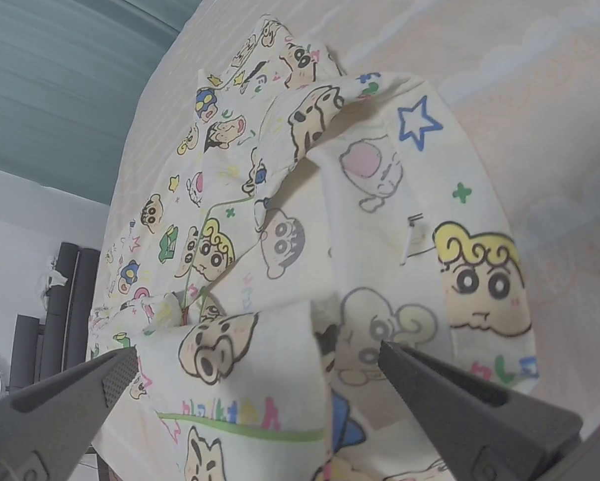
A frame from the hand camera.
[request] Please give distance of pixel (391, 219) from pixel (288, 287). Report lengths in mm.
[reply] About 71 millimeters.
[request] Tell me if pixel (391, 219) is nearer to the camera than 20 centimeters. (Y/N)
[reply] Y.
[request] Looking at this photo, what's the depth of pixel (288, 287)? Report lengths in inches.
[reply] About 6.0 inches.
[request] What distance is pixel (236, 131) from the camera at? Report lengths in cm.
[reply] About 22.7 centimeters.
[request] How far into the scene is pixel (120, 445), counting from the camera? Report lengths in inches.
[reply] About 10.0 inches.
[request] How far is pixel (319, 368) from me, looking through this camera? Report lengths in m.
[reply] About 0.078 meters.
